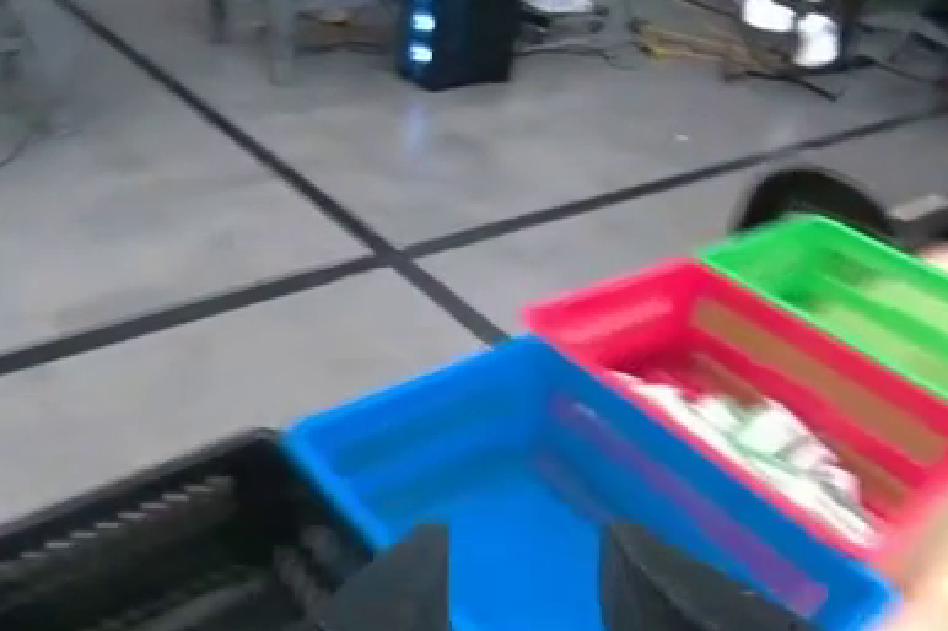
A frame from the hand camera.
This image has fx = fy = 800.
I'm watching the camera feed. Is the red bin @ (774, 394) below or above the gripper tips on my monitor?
above
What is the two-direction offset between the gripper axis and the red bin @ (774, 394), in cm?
13.0 cm to the right / 5.3 cm down
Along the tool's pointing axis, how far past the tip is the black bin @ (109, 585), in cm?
approx. 11.5 cm
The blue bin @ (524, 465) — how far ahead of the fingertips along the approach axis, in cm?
approx. 19.7 cm
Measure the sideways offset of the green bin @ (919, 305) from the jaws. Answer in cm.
22.3 cm to the right
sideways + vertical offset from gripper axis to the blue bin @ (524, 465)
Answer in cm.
1.6 cm to the right / 6.9 cm down
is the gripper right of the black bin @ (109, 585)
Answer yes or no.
yes
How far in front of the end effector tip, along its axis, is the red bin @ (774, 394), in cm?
approx. 23.9 cm
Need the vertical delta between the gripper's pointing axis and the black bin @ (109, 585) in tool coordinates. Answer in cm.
7.5 cm down
